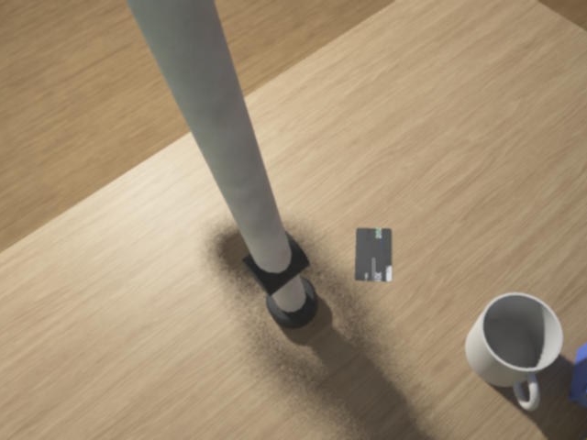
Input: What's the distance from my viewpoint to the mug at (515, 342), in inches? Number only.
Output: 25.5
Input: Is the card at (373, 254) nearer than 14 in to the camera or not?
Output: nope
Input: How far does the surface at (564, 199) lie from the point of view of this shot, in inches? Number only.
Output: 29.1
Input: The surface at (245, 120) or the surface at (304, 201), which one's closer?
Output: surface at (245, 120)
